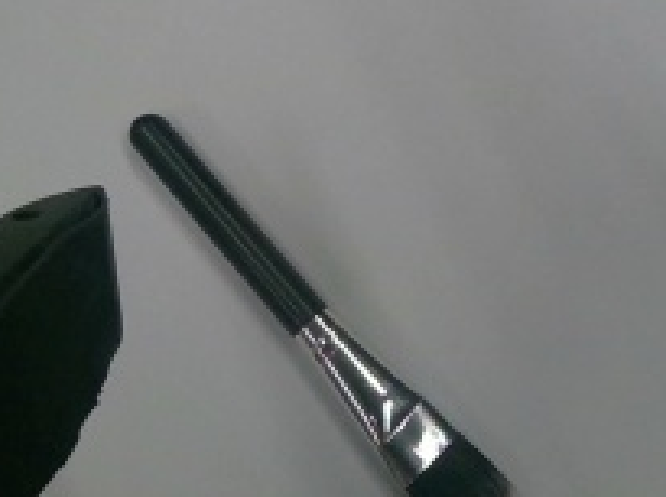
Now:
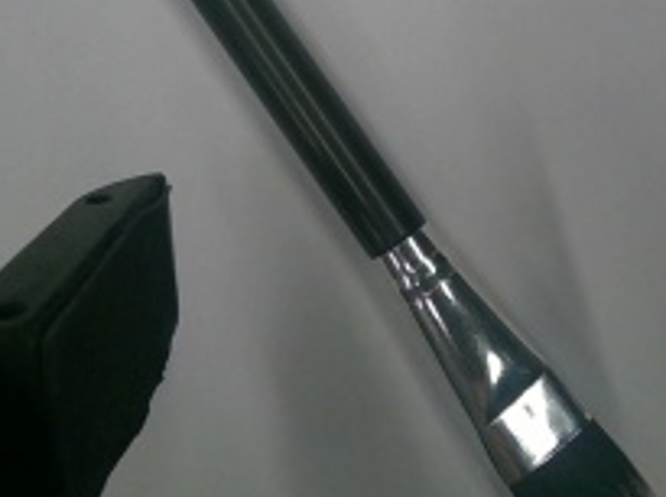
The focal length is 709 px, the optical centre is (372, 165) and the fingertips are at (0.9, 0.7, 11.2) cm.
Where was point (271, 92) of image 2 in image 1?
[219, 235]
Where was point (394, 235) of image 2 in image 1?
[305, 315]
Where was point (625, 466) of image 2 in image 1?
[488, 465]
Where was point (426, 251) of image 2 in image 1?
[329, 326]
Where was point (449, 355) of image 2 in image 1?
[353, 398]
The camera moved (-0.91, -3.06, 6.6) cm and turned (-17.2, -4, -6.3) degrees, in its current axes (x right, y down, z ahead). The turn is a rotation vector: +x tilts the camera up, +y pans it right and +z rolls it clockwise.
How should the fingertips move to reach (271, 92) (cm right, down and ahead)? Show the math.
Match in image 1: (219, 235)
Lens distortion: small
With the camera's turn undone = (219, 235) rotated by (17.2, 4, 6.3) degrees = (273, 6)
Disparity in y = 6 - 92 = -86 px
Pixels from centre = 6 - 165 = -159 px
Depth = (focal length * move down - pixels from centre * move ahead) / disparity = (709 * (-3.06) - (-159) * 6.6) / (-86) = (-2169.54 - (-1049.4)) / (-86) = -1120.14 / (-86) = 13.0 cm
Right of the camera = (x - centre x) * depth / focal length = (271 - 372) * 13.0 / 709 = -1.9 cm
Down from the camera = (y - centre y) * depth / focal length = (92 - 165) * 13.0 / 709 = -1.3 cm
Offset = (right, down, depth) - fingertips = (-1.9, -1.3, 13.0) - (0.9, 0.7, 11.2) = (-2.8, -2.0, 1.8) cm
Would the fingertips close on that exact spot? no
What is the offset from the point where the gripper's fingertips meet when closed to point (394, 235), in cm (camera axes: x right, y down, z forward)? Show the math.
Match in image 1: (305, 315)
Lens distortion: small
With the camera's turn undone = (305, 315) rotated by (17.2, 4, 6.3) degrees = (352, 95)
Disparity in y = 95 - 235 = -140 px
Pixels from centre = 95 - 165 = -70 px
Depth = (focal length * move down - pixels from centre * move ahead) / disparity = (709 * (-3.06) - (-70) * 6.6) / (-140) = (-2169.54 - (-462)) / (-140) = -1707.54 / (-140) = 12.2 cm
Right of the camera = (x - centre x) * depth / focal length = (394 - 372) * 12.2 / 709 = 0.4 cm
Down from the camera = (y - centre y) * depth / focal length = (235 - 165) * 12.2 / 709 = 1.2 cm
Offset = (right, down, depth) - fingertips = (0.4, 1.2, 12.2) - (0.9, 0.7, 11.2) = (-0.5, 0.5, 1.0) cm
Would the fingertips close on that exact spot? maybe
